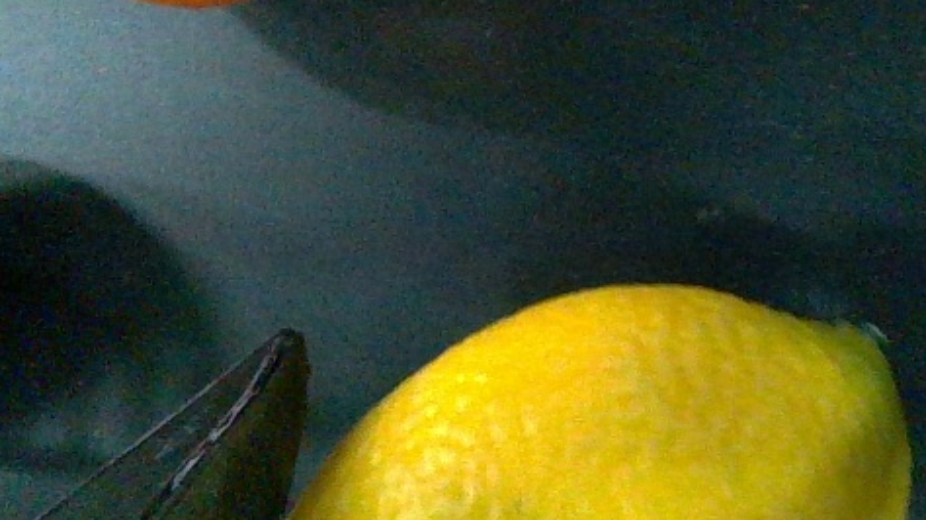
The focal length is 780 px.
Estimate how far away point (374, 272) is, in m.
0.135
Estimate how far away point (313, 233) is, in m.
0.137
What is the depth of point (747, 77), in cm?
13.6
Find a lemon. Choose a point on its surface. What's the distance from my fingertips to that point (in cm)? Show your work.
Where the fingertips would meet: at (610, 362), depth: about 10.0 cm
Lemon: at (651, 466), depth: about 7.5 cm
Forward = object depth - fingertip depth = 7.5 - 10.0 = -2.5 cm
Right of the fingertips: about 0.2 cm
Down from the fingertips: about 0.5 cm
Total distance = sqrt(forward^2 + right^2 + down^2) = sqrt((-2.5)^2 + 0.2^2 + 0.5^2) = 2.6 cm
